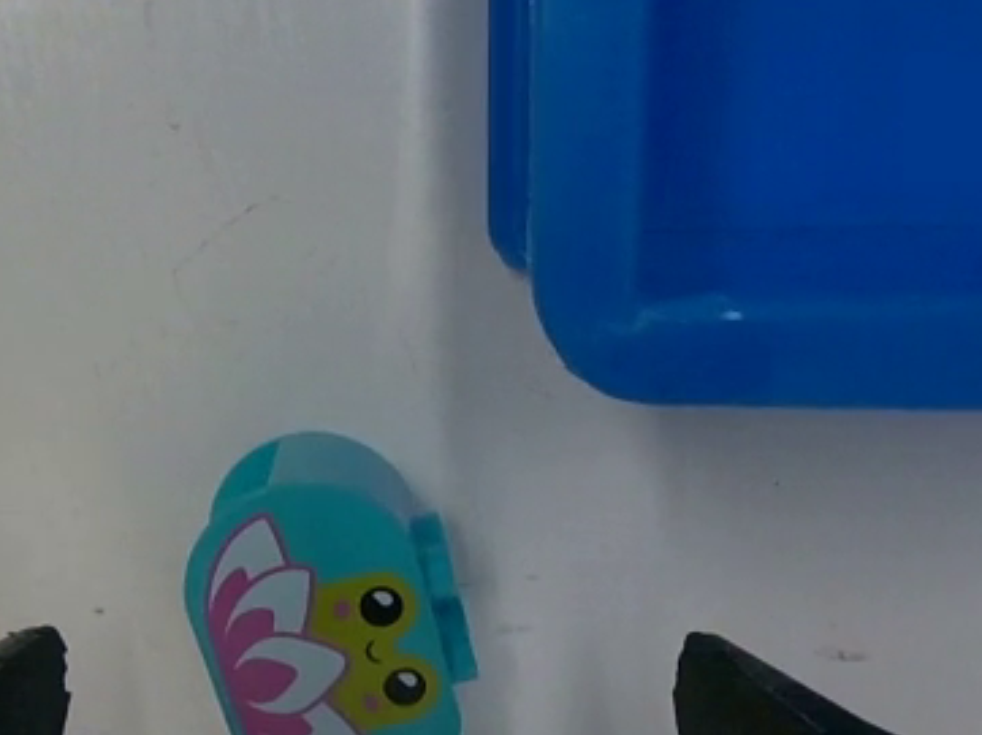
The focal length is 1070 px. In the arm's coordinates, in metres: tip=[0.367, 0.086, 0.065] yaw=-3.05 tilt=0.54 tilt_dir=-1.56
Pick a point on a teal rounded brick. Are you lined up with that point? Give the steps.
Teal rounded brick: at (329, 663)
Where the gripper would land: (365, 602)
Offset right in the picture ≈ -0.006 m
Offset up in the picture ≈ -0.010 m
Picture right, in the arm's axes = (cos(yaw), sin(yaw)) = (cos(-3.05), sin(-3.05)) = (-0.996, -0.091)
Picture up, in the arm's axes = (-sin(yaw), cos(yaw)) = (0.091, -0.996)
Move = offset right × picture right + offset up × picture up = -0.006 × (-0.996, -0.091) + (-0.010) × (0.091, -0.996) = (0.005, 0.011) m
Target = tip + move = (0.367, 0.086) + (0.005, 0.011) = (0.372, 0.097) m
Length of the move = √(0.005² + 0.011²) = 0.012 m
Lined up (within 0.02 m)? 0.012 < 0.02, so yes
